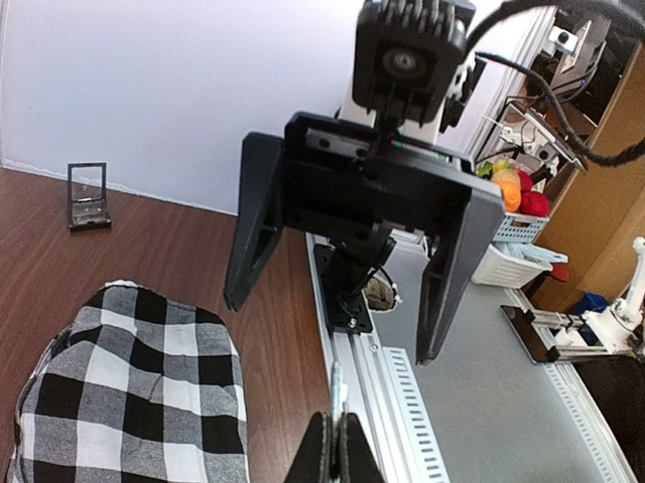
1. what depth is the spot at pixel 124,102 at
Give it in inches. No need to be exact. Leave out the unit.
20
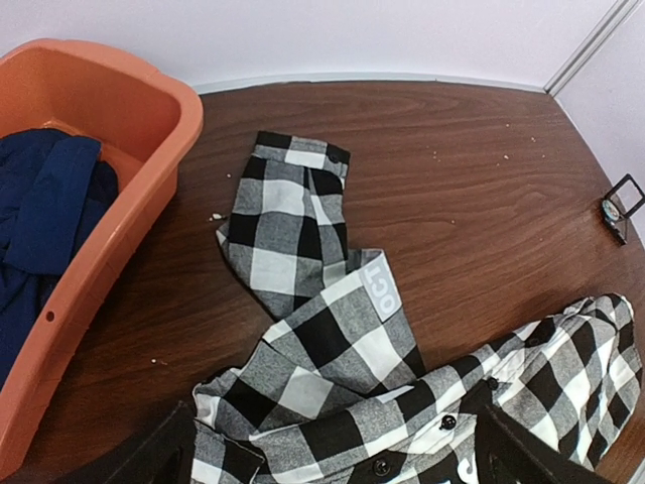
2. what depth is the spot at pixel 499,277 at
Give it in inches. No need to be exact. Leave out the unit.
14
